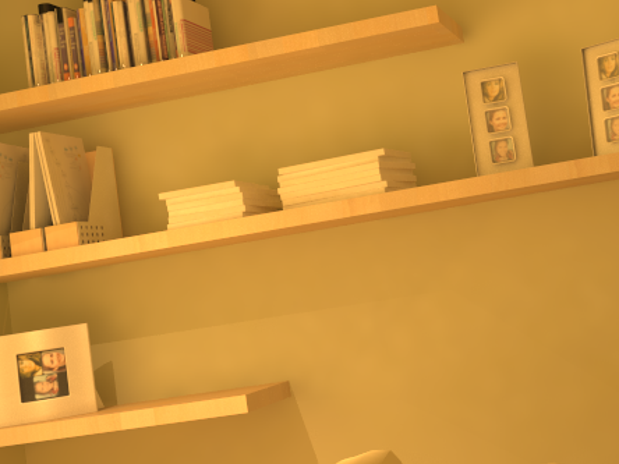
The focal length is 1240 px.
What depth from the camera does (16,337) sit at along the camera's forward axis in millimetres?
3139

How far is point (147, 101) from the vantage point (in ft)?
10.6

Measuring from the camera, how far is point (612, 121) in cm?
273

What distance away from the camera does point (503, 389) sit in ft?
9.84

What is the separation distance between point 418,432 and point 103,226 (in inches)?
37.0

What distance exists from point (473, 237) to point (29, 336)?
1.11 meters

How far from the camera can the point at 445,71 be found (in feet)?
10.0

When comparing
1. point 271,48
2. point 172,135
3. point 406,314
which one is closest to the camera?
point 271,48

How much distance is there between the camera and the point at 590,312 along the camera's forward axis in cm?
294

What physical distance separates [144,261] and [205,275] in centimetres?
18

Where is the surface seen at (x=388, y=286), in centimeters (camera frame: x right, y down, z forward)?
(20, 13, 309)

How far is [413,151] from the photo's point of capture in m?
3.07

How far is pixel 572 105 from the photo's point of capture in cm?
295

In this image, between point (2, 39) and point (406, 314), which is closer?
point (406, 314)

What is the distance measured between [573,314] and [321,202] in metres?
0.66

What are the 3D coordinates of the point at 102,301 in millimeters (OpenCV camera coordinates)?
(-539, 178, 3331)

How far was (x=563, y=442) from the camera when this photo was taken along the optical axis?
295 centimetres

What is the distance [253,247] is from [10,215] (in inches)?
24.4

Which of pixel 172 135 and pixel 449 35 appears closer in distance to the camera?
pixel 449 35

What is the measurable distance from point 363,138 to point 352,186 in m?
0.30

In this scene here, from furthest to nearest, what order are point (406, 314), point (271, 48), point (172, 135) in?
point (172, 135) > point (406, 314) > point (271, 48)

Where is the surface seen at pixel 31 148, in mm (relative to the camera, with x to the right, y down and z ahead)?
(-682, -209, 3108)

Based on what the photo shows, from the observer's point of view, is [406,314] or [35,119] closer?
[406,314]
